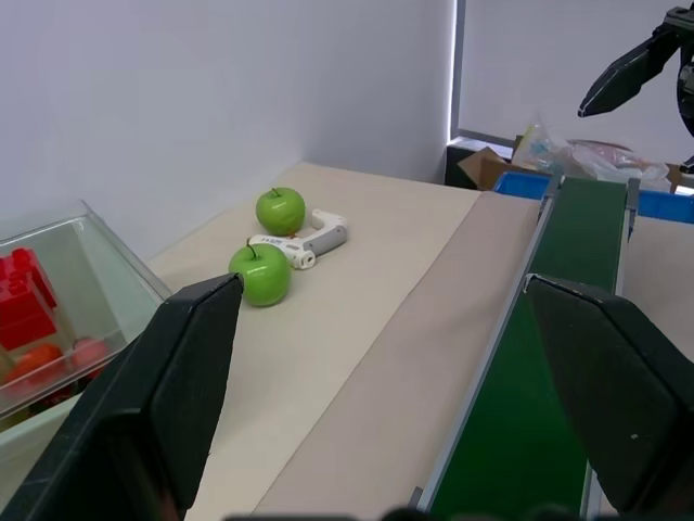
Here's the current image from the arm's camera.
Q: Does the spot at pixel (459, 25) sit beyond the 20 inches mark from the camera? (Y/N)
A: Y
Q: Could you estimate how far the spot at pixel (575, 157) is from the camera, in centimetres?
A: About 112.2 centimetres
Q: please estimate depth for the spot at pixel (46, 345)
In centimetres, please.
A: About 30.0 centimetres
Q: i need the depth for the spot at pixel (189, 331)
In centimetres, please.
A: About 7.1 centimetres
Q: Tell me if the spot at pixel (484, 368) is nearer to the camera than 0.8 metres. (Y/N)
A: Y
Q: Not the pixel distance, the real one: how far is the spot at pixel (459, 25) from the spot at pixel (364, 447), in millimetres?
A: About 1304 millimetres
